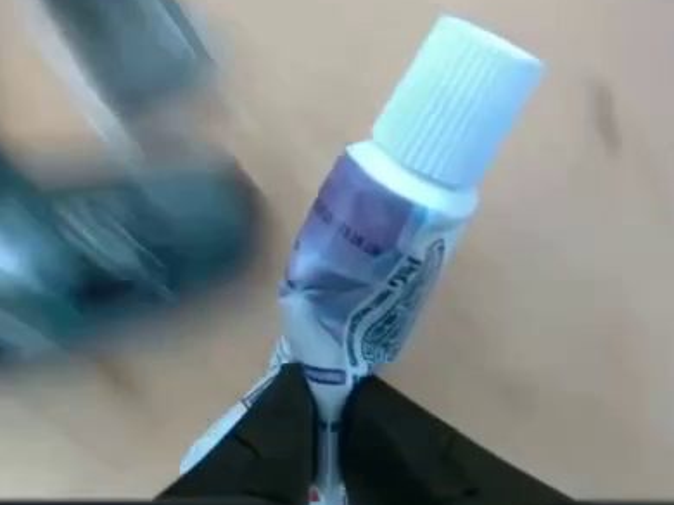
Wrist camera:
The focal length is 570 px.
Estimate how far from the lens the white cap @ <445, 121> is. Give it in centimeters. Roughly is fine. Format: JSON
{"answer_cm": 9}
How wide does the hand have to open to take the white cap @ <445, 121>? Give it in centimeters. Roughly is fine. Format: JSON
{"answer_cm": 2}
